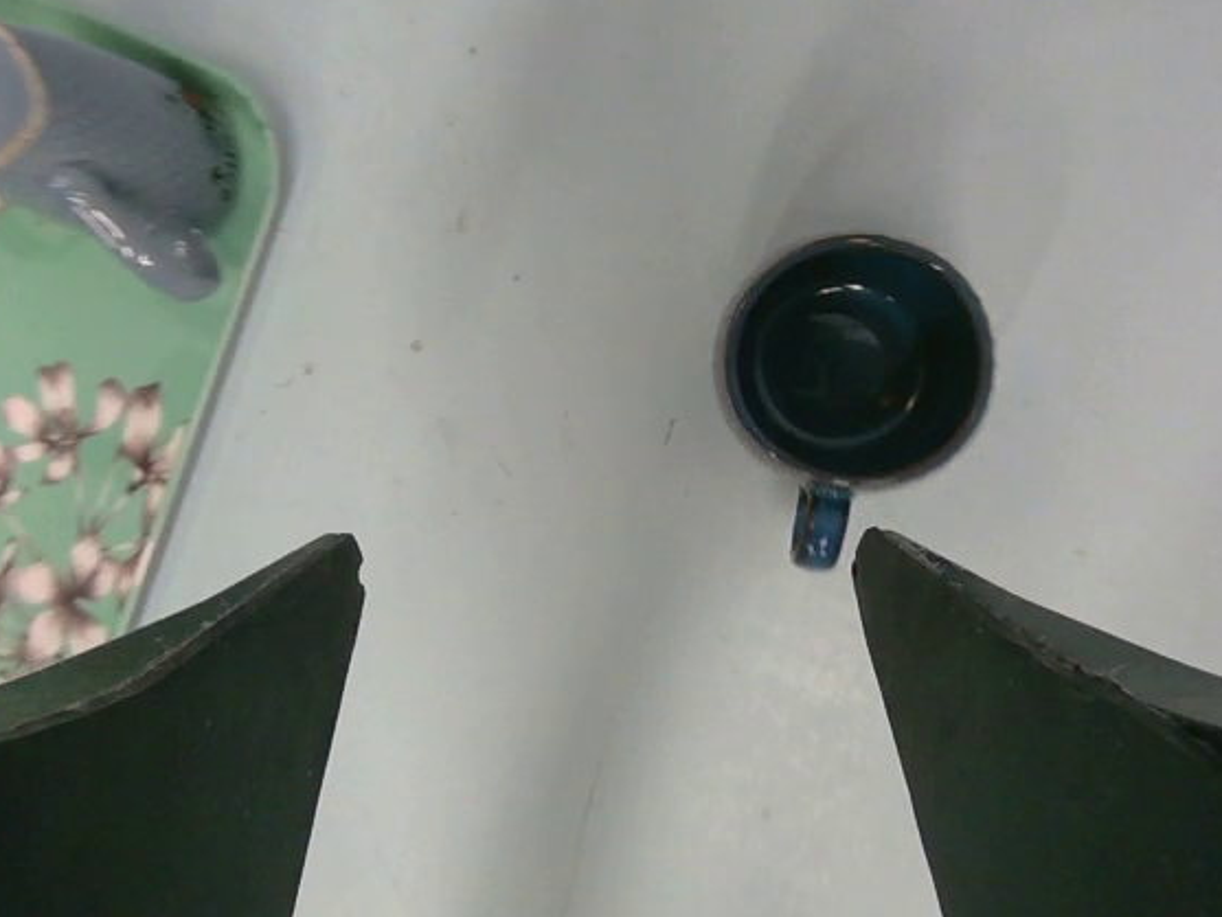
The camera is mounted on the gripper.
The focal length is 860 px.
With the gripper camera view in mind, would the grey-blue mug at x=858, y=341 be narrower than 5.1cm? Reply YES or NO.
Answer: NO.
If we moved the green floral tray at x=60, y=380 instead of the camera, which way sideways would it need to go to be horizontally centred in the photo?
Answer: Right.
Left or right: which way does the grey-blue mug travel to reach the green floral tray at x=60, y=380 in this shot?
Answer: Left.
